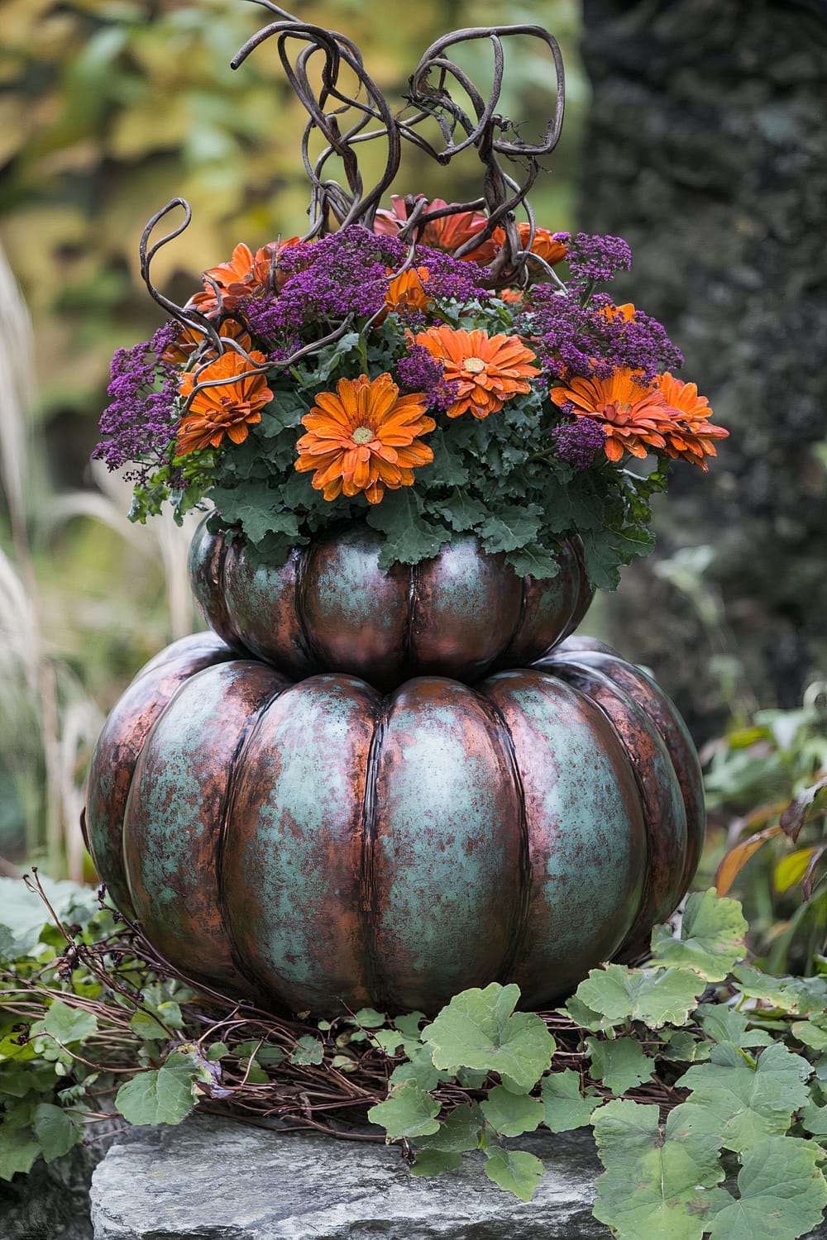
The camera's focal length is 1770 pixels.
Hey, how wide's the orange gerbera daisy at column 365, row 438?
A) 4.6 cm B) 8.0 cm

B

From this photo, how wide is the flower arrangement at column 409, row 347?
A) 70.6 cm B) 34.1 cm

B

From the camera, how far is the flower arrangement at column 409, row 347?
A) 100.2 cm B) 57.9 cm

A

